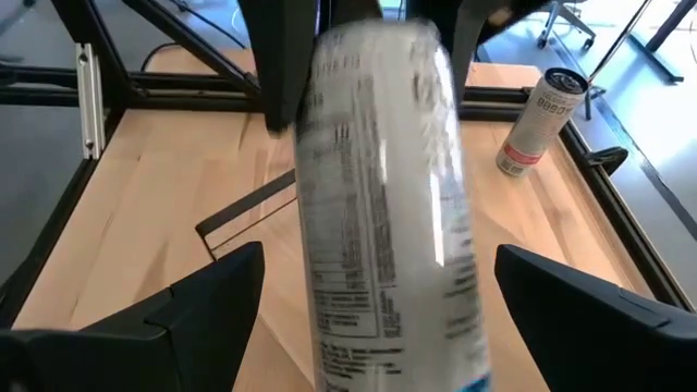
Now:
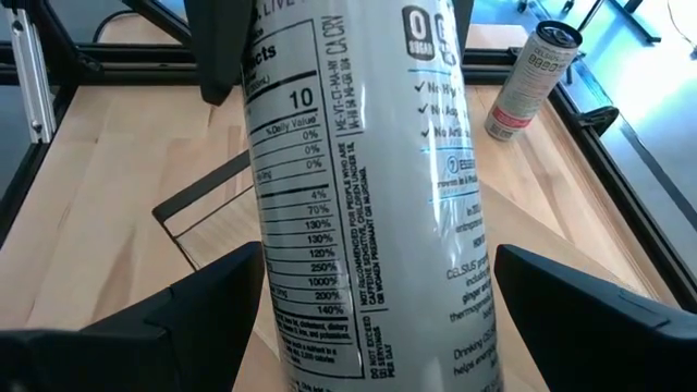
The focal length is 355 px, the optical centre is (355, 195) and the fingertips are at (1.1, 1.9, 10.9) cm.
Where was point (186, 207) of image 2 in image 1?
[223, 225]
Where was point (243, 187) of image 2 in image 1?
[267, 212]
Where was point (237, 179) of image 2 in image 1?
[264, 204]
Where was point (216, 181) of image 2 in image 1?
[250, 203]
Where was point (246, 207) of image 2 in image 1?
[273, 227]
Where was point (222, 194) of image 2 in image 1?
[253, 215]
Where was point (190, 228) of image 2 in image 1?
[224, 242]
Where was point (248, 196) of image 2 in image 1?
[276, 218]
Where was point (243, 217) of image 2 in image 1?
[270, 235]
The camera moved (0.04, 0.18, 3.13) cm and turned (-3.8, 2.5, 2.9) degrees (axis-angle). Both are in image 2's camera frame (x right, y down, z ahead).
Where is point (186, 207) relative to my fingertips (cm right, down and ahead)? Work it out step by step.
Match in image 1: (223, 225)
Lens distortion: small
With the camera's turn undone = (223, 225) rotated by (3.8, -2.5, -2.9) degrees = (207, 209)
Parallax in x = 207 - 186 = 21 px
Pixels from centre = 207 - 355 = -148 px
Depth = (focal length × move right - pixels from centre × move ahead) / parallax = (355 × 0.04 - (-148) × 3.13) / 21 = (14.2 - (-463.24)) / 21 = 477.44 / 21 = 22.7 cm
Right of the camera = (x - centre x) × depth / focal length = (186 - 355) × 22.7 / 355 = -10.8 cm
Down from the camera = (y - centre y) × depth / focal length = (207 - 195) × 22.7 / 355 = 0.8 cm
From the fingertips = (right, down, depth) - fingertips = (-10.8, 0.8, 22.7) - (1.1, 1.9, 10.9) = (-11.9, -1.1, 11.8) cm
If I closed now, would that point be between the fingertips? no
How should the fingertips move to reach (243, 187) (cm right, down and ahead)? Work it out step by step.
Match in image 1: (267, 212)
Lens distortion: small
With the camera's turn undone = (267, 212) rotated by (3.8, -2.5, -2.9) degrees = (251, 193)
Parallax in x = 251 - 243 = 8 px, too small to triangulate
Depth by eye ≈ 25.7 cm
Right of the camera = (x - centre x) × depth / focal length = (243 - 355) × 25.7 / 355 = -8.1 cm
Down from the camera = (y - centre y) × depth / focal length = (187 - 195) × 25.7 / 355 = -0.6 cm
From the fingertips = (right, down, depth) - fingertips = (-8.1, -0.6, 25.7) - (1.1, 1.9, 10.9) = (-9.2, -2.5, 14.8) cm
If I closed now, would that point be between the fingertips? no
